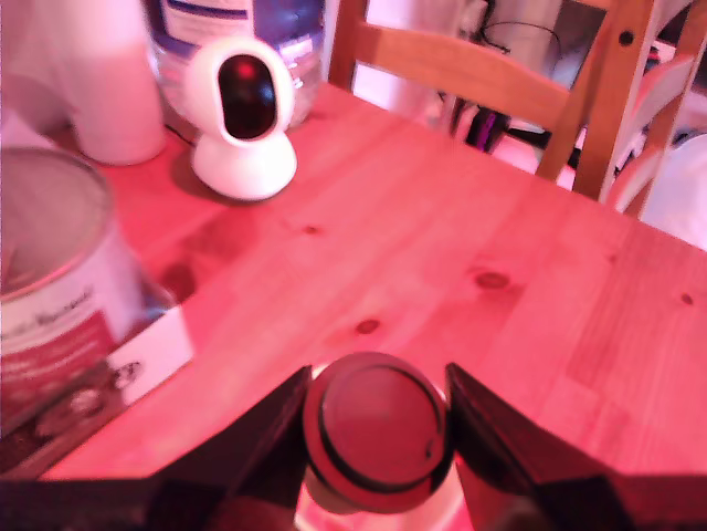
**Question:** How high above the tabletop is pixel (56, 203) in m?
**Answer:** 0.119 m

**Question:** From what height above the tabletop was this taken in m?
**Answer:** 0.276 m

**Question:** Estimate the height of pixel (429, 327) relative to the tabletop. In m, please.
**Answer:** 0.000 m

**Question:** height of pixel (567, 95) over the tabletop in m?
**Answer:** 0.019 m

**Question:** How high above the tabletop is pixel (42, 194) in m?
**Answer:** 0.119 m

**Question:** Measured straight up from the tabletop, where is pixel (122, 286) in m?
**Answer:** 0.082 m

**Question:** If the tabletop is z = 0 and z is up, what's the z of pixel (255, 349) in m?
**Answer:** 0.000 m

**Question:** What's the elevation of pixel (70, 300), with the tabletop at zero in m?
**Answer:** 0.101 m

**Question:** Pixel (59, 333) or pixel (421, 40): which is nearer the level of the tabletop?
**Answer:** pixel (421, 40)

